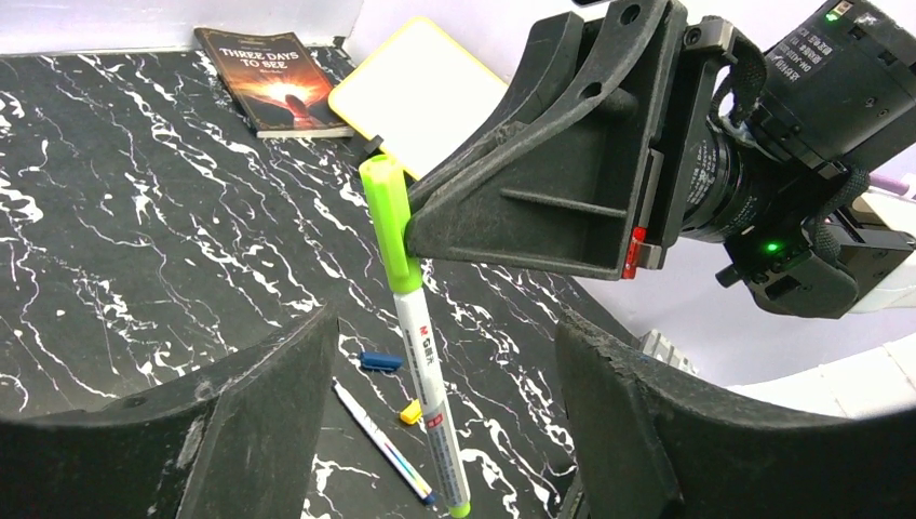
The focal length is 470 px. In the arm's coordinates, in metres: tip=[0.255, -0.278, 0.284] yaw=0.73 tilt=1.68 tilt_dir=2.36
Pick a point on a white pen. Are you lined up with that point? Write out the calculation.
White pen: at (423, 357)
Going straight down, the gripper lands at: (427, 339)
Offset right in the picture ≈ 0.002 m
Offset up in the picture ≈ -0.003 m
Picture right, in the arm's axes = (cos(yaw), sin(yaw)) = (cos(0.73), sin(0.73)) = (0.745, 0.667)
Picture up, in the arm's axes = (-sin(yaw), cos(yaw)) = (-0.667, 0.745)
Move = offset right · picture right + offset up · picture up = 0.002 · (0.745, 0.667) + (-0.003) · (-0.667, 0.745) = (0.003, -0.001) m
Target = tip + move = (0.255, -0.278) + (0.003, -0.001) = (0.258, -0.279) m
Distance to move = √(0.003² + (-0.001)²) = 0.003 m
Lined up (within 0.02 m)? 0.003 < 0.02, so yes
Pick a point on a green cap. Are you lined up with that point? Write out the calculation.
Green cap: at (387, 222)
Going straight down, the gripper lands at: (427, 339)
Offset right in the picture ≈ -0.030 m
Offset up in the picture ≈ 0.010 m
Picture right, in the arm's axes = (cos(yaw), sin(yaw)) = (cos(0.73), sin(0.73)) = (0.745, 0.667)
Picture up, in the arm's axes = (-sin(yaw), cos(yaw)) = (-0.667, 0.745)
Move = offset right · picture right + offset up · picture up = -0.030 · (0.745, 0.667) + 0.010 · (-0.667, 0.745) = (-0.029, -0.013) m
Target = tip + move = (0.255, -0.278) + (-0.029, -0.013) = (0.226, -0.291) m
Distance to move = √((-0.029)² + (-0.013)²) = 0.032 m
Lined up (within 0.02 m)? 0.032 ≥ 0.02, so no
